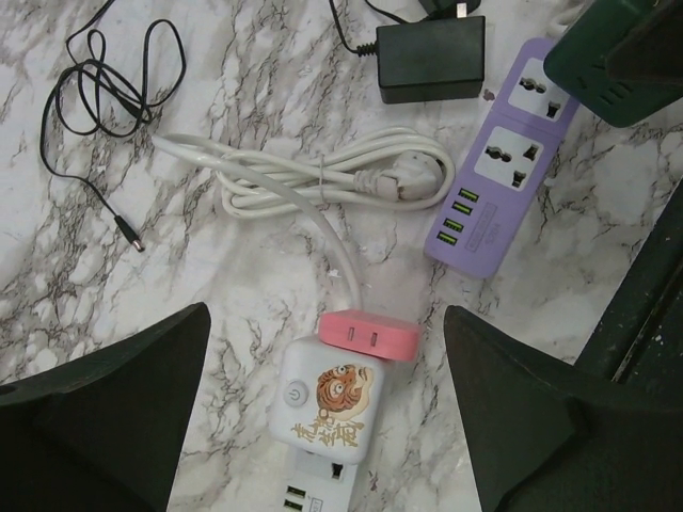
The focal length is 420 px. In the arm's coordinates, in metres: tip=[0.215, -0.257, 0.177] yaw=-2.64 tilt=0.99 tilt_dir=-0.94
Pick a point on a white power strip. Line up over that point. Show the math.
White power strip: pixel (320, 491)
Going straight down, the gripper lands at: (367, 310)
Offset right in the image ~ -0.035 m
Offset up in the image ~ -0.121 m
Image right, in the arm's axes = (cos(yaw), sin(yaw)) = (cos(-2.64), sin(-2.64)) = (-0.877, -0.481)
Image up, in the arm's axes = (-sin(yaw), cos(yaw)) = (0.481, -0.877)
Move = offset right * image right + offset up * image up = -0.035 * (-0.877, -0.481) + (-0.121) * (0.481, -0.877) = (-0.028, 0.123) m
Goal = tip + move = (0.215, -0.257) + (-0.028, 0.123) = (0.187, -0.134) m
Distance to move = sqrt((-0.028)**2 + 0.123**2) = 0.126 m
Already lined up (within 0.02 m)? 0.126 >= 0.02, so no
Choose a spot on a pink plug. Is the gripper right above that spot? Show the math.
Pink plug: pixel (370, 336)
Going straight down, the gripper lands at: (367, 310)
Offset right in the image ~ 0.006 m
Offset up in the image ~ -0.014 m
Image right, in the arm's axes = (cos(yaw), sin(yaw)) = (cos(-2.64), sin(-2.64)) = (-0.877, -0.481)
Image up, in the arm's axes = (-sin(yaw), cos(yaw)) = (0.481, -0.877)
Move = offset right * image right + offset up * image up = 0.006 * (-0.877, -0.481) + (-0.014) * (0.481, -0.877) = (-0.012, 0.009) m
Goal = tip + move = (0.215, -0.257) + (-0.012, 0.009) = (0.203, -0.248) m
Distance to move = sqrt((-0.012)**2 + 0.009**2) = 0.015 m
Lined up (within 0.02 m)? 0.015 < 0.02, so yes
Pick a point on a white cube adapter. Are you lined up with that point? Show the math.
White cube adapter: pixel (331, 405)
Going straight down, the gripper lands at: (367, 310)
Offset right in the image ~ -0.014 m
Offset up in the image ~ -0.049 m
Image right, in the arm's axes = (cos(yaw), sin(yaw)) = (cos(-2.64), sin(-2.64)) = (-0.877, -0.481)
Image up, in the arm's axes = (-sin(yaw), cos(yaw)) = (0.481, -0.877)
Move = offset right * image right + offset up * image up = -0.014 * (-0.877, -0.481) + (-0.049) * (0.481, -0.877) = (-0.011, 0.050) m
Goal = tip + move = (0.215, -0.257) + (-0.011, 0.050) = (0.204, -0.207) m
Distance to move = sqrt((-0.011)**2 + 0.050**2) = 0.051 m
Lined up (within 0.02 m)? 0.051 >= 0.02, so no
